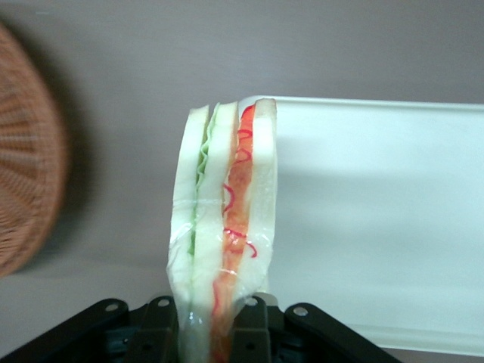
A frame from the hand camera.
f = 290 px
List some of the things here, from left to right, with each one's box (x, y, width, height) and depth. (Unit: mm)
1. brown wicker basket: [0, 24, 67, 253], 301 mm
2. white rectangular tray: [269, 97, 215, 259], 307 mm

